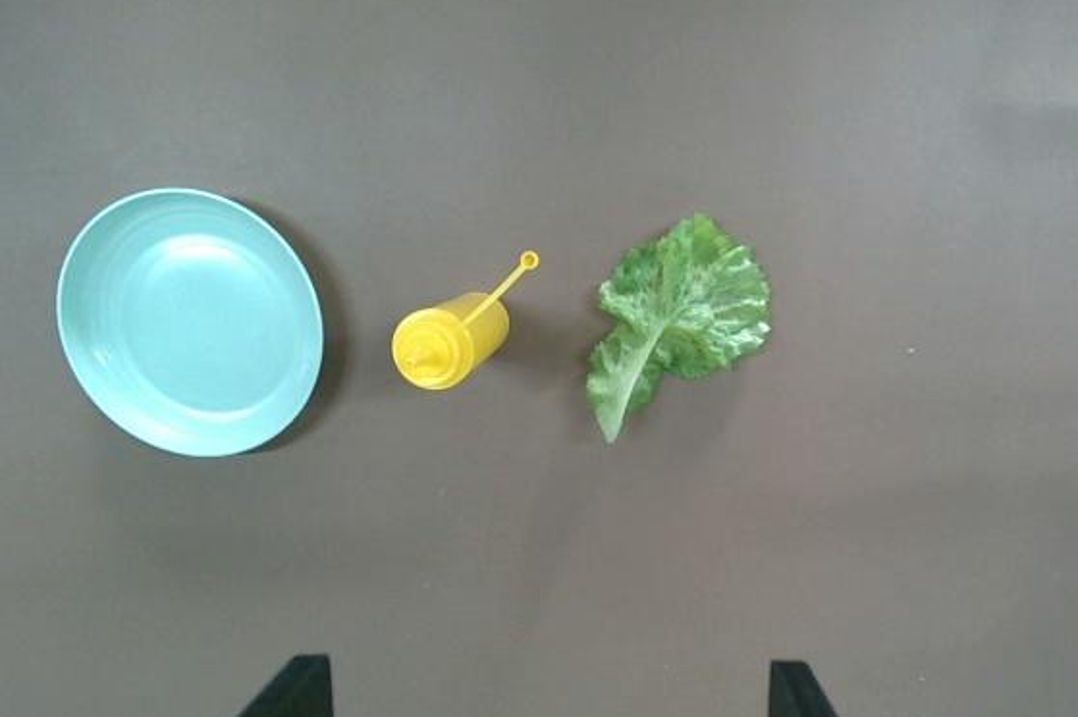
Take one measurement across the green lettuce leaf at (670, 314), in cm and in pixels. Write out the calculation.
Actual size: about 14.3 cm
Edges: (590, 366), (754, 261)
Apparent size = sqrt((754 - 590)^2 + (366 - 261)^2) = 195 px
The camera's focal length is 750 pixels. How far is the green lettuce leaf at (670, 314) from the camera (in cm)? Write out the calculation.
Depth = focal length * actual size / apparent size = 750 * 14.3 / 195 = 55.0 cm
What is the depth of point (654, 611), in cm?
61.7
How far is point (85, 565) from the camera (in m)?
0.62
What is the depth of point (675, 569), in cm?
60.8
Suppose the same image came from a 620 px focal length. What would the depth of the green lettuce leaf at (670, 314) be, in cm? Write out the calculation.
Depth = focal length * actual size / apparent size = 620 * 14.3 / 195 = 45.5 cm
